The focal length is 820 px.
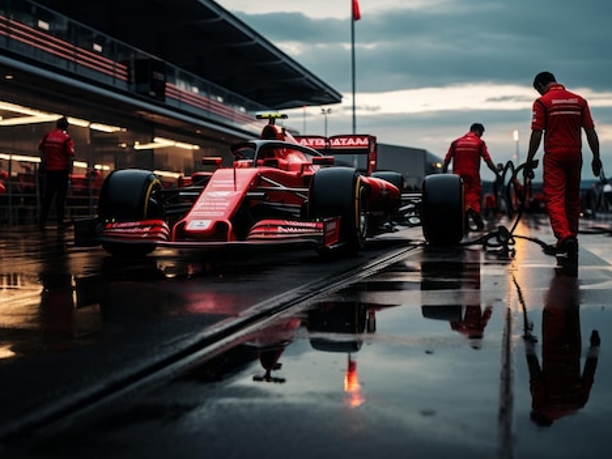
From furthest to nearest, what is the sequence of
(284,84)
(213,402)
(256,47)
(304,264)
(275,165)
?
1. (284,84)
2. (256,47)
3. (275,165)
4. (304,264)
5. (213,402)

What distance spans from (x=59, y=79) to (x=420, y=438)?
1974 cm

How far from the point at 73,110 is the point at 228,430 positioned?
22.7 meters

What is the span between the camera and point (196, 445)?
219cm

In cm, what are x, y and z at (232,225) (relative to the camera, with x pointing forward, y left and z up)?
(756, 68, 4)

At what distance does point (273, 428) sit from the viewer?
232cm

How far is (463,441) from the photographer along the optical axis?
7.22 ft

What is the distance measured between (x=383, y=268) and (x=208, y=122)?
81.6 ft

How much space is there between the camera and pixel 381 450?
214 cm

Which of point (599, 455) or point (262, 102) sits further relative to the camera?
point (262, 102)

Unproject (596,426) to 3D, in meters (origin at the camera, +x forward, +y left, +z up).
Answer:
(2.36, -0.84, -0.57)

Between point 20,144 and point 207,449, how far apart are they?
2073 cm

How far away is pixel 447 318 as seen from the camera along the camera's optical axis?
4288 millimetres

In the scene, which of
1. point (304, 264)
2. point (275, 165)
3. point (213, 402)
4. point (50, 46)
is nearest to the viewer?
point (213, 402)

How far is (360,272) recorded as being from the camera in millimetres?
6927

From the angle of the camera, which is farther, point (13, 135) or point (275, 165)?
point (13, 135)

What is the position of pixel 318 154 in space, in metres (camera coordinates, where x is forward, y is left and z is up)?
(9.95, -0.15, 0.91)

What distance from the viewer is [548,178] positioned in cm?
859

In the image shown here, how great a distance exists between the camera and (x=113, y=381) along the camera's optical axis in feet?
9.22

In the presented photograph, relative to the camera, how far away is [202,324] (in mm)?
3941

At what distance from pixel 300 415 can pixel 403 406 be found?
34 centimetres

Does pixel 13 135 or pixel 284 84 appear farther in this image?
pixel 284 84

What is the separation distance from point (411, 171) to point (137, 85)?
107 ft
